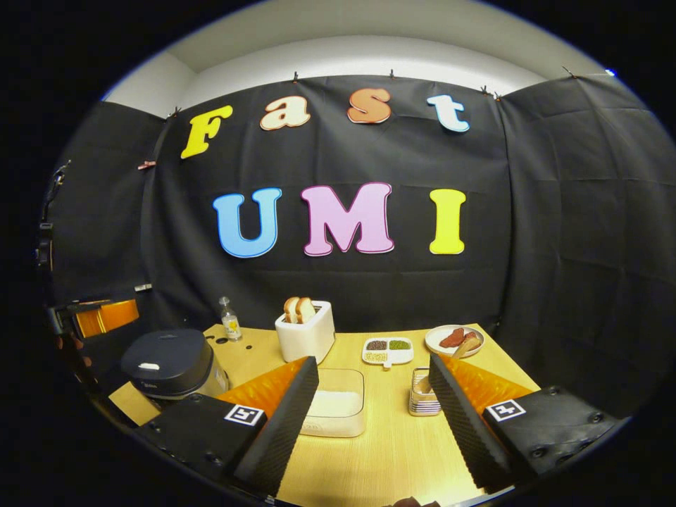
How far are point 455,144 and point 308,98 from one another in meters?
0.75

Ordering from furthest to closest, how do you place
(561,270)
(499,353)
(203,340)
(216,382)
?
(561,270)
(499,353)
(203,340)
(216,382)

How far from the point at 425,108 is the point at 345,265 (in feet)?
3.14

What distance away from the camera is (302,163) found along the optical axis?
0.86 m

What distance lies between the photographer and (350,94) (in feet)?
2.67

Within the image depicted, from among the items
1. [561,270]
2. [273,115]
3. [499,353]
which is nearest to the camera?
[499,353]

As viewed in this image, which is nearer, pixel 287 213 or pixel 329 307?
pixel 329 307

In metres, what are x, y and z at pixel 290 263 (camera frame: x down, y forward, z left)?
(0.046, 0.900, 0.194)

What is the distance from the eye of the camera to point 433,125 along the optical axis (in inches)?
33.18

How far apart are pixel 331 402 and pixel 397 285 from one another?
1.968ft

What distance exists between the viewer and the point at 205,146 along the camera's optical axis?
830 millimetres

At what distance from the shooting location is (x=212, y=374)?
0.35 metres

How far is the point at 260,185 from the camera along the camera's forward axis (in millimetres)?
871

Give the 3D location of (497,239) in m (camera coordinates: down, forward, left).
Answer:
(-0.084, 0.864, -0.742)

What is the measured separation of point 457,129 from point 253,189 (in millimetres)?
1019

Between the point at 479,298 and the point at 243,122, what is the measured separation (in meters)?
1.48

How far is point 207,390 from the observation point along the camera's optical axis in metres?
0.30

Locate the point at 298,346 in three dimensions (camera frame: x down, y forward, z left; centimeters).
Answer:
(29.3, 58.2, 12.0)

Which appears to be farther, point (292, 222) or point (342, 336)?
point (292, 222)

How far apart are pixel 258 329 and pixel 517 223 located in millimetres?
1318

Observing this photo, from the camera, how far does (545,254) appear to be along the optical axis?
679 millimetres

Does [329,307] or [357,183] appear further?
[357,183]

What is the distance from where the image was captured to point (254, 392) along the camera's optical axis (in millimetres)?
88
